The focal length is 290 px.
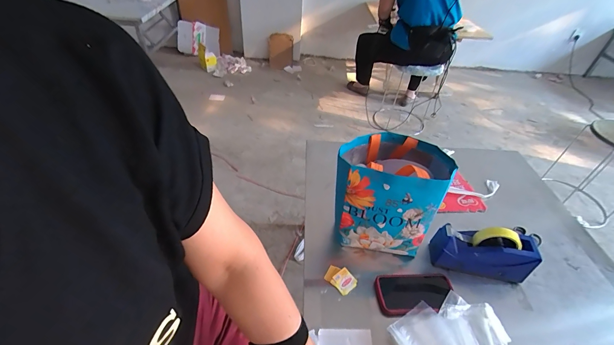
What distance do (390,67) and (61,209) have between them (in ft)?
9.364

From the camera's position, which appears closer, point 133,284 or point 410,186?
point 133,284

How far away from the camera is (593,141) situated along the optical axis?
209.8cm

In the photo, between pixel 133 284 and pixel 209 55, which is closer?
pixel 133 284

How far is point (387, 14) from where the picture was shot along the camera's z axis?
5.866ft

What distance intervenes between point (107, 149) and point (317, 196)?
2.370ft

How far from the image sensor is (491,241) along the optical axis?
667mm

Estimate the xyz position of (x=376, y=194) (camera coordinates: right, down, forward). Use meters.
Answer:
(0.146, 0.047, 0.614)

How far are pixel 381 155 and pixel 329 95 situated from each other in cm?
176.9

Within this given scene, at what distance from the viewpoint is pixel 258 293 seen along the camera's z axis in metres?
0.356

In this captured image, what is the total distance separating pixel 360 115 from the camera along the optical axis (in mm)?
2344

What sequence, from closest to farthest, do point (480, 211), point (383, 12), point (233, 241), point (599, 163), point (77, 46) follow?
point (77, 46)
point (233, 241)
point (480, 211)
point (383, 12)
point (599, 163)

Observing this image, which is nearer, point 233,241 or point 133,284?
point 133,284

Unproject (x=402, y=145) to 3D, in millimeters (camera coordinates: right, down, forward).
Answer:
(230, -64, 706)

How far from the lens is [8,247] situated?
146 mm

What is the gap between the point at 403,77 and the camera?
2.607m

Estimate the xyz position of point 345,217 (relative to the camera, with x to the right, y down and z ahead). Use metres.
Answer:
(0.090, 0.105, 0.685)

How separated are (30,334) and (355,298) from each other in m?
0.593

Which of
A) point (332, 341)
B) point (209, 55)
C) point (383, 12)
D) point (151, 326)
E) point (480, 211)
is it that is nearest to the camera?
point (151, 326)

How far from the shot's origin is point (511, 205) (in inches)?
36.56

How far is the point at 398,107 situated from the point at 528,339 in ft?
6.380

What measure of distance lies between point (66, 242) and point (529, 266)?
0.830 meters

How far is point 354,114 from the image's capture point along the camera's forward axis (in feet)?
7.683
